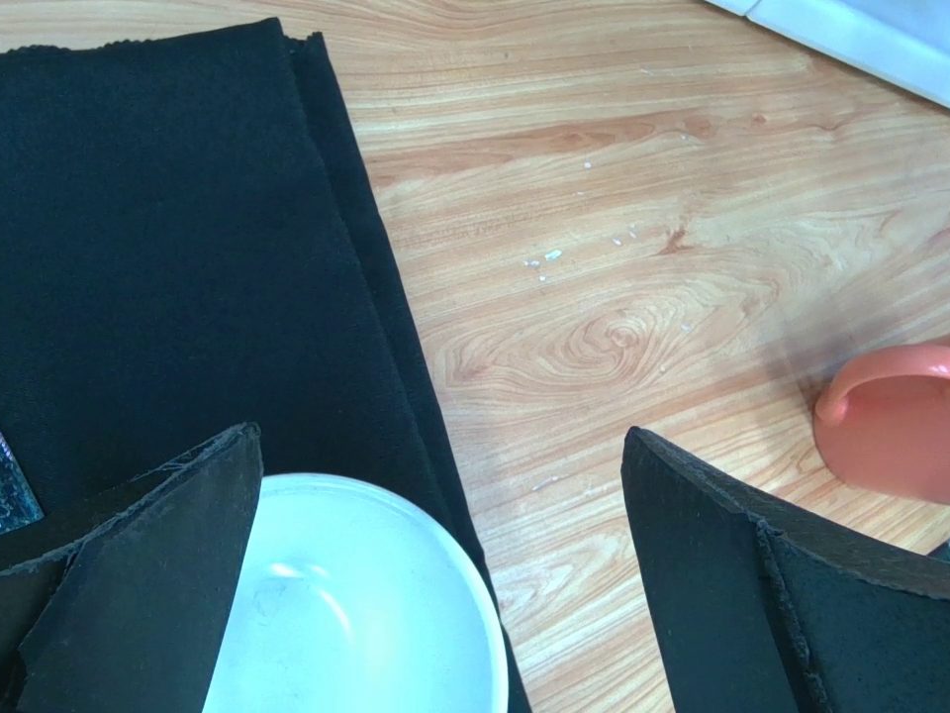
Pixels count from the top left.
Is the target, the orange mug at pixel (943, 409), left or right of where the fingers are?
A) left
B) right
B) right
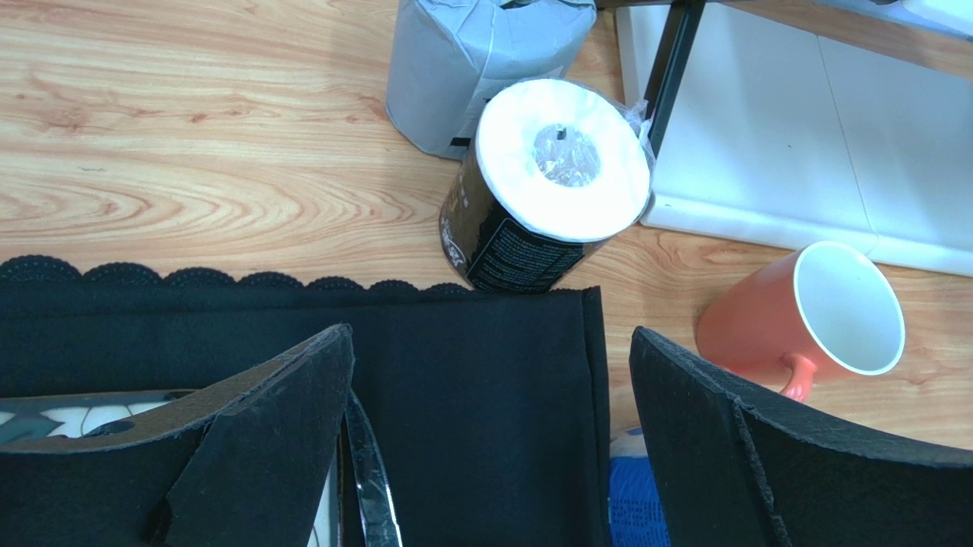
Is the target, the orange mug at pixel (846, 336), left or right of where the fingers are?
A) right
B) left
A) right
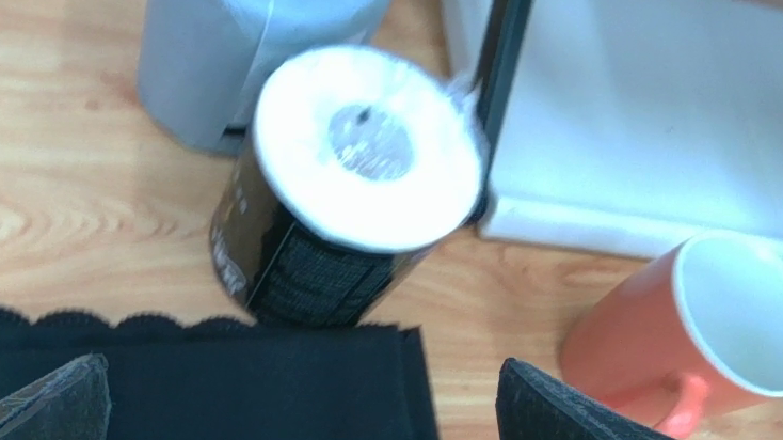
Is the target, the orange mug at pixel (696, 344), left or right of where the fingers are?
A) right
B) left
A) right
